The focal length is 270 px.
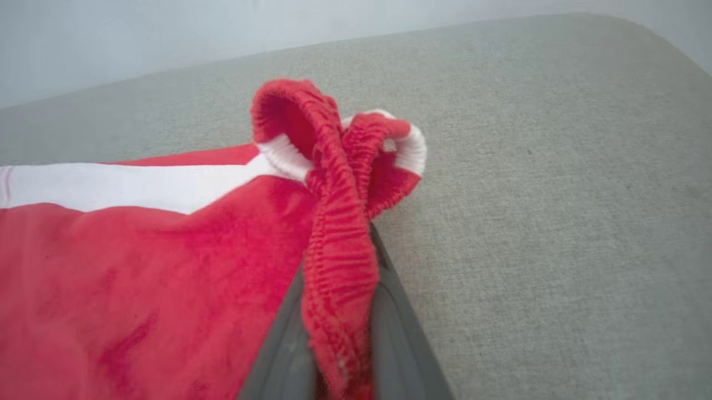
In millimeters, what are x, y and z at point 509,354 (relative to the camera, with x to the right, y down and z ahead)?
(64, 65, 111)

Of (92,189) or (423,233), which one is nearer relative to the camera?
(423,233)

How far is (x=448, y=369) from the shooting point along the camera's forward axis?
0.110m

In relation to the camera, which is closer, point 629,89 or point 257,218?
point 257,218

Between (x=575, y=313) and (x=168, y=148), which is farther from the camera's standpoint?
(x=168, y=148)

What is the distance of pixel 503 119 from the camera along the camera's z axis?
0.179 metres

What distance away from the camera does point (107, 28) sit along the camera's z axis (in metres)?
0.376

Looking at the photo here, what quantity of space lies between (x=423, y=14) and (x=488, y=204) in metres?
0.366

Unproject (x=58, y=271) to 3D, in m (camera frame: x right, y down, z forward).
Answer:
(-0.157, 0.038, 0.136)

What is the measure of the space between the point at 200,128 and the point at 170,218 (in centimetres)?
7.8

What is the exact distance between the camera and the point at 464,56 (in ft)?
0.731

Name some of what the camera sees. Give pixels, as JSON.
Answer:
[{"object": "elastic waistband", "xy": [336, 166]}]

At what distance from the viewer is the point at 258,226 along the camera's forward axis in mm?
137

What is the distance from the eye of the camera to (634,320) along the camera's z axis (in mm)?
115

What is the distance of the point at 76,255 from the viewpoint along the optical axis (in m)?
0.139

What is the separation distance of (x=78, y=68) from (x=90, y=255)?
48.8cm

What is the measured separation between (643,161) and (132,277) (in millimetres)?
295

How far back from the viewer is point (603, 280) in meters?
0.123
